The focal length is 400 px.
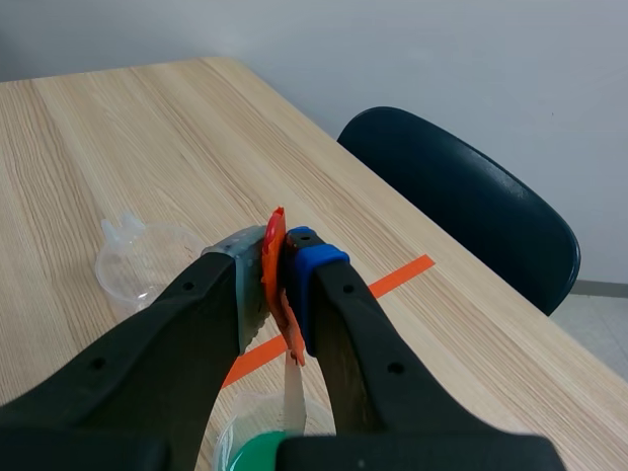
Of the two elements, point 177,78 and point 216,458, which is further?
point 177,78

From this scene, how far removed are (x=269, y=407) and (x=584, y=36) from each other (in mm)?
982

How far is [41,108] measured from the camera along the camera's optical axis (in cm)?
63.8

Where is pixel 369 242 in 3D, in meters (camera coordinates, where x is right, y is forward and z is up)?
(0.075, 0.538, -0.010)

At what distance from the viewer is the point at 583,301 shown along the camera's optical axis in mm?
1513

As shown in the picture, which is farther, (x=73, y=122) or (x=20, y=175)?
(x=73, y=122)

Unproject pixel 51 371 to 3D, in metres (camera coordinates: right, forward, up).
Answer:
(-0.240, 0.360, -0.124)

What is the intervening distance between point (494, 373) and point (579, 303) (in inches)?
53.49

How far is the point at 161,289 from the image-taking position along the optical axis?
43.1 cm

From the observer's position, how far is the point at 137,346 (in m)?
0.067

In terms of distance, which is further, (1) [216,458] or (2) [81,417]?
(1) [216,458]

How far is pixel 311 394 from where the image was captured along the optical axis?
381mm

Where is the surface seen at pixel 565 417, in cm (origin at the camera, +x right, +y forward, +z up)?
(26.3, 40.7, -19.0)

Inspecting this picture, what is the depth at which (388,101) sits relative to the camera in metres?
0.948

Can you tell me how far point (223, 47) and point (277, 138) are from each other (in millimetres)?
323

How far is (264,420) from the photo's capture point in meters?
0.359

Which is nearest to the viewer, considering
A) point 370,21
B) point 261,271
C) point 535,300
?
point 261,271

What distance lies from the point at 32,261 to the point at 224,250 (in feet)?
1.442

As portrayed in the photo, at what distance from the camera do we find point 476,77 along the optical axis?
0.904m

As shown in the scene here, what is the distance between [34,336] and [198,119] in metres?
0.431

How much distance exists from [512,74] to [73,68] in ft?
3.249

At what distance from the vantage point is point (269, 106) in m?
0.747

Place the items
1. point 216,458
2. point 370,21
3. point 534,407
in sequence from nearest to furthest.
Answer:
1. point 216,458
2. point 534,407
3. point 370,21
